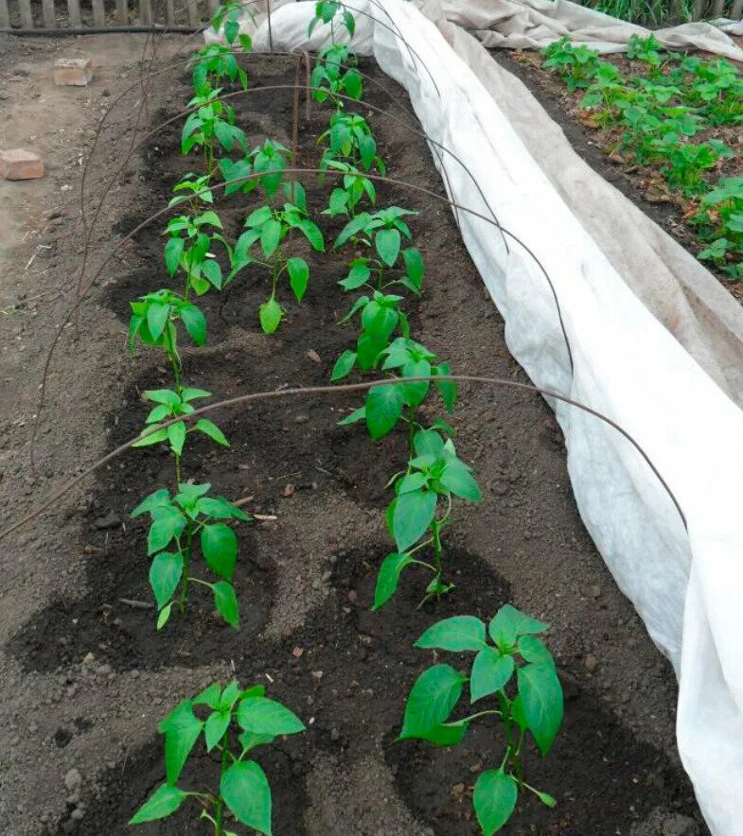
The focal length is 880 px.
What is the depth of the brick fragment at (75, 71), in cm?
525.4
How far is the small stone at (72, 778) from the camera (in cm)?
175.0
